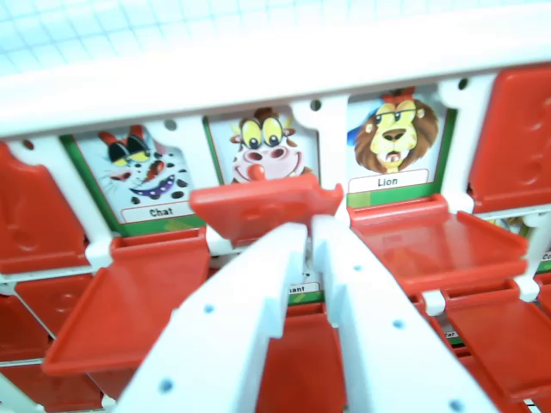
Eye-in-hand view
| the point at [221, 226] depth (from camera) | 7.2 centimeters |
| the point at [138, 321] depth estimate | 6.0 centimeters |
| the Chat card @ [138, 171] camera depth | 7.6 centimeters |
| the point at [150, 268] distance from viewpoint | 7.4 centimeters |
| the Chat card @ [138, 171] / the cow card @ [265, 145] distance | 3.3 centimeters |
| the Lion card @ [394, 138] range from camera | 7.5 centimeters |
